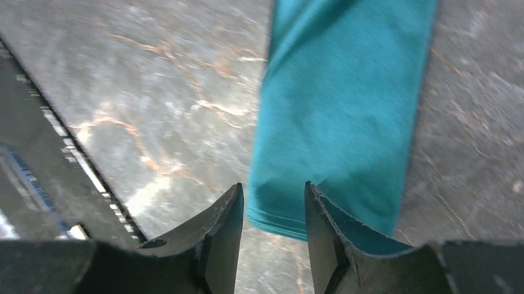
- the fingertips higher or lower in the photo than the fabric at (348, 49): Lower.
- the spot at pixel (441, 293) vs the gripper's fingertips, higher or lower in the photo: Lower.
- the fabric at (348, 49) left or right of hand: Right.
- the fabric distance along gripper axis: 64 mm.
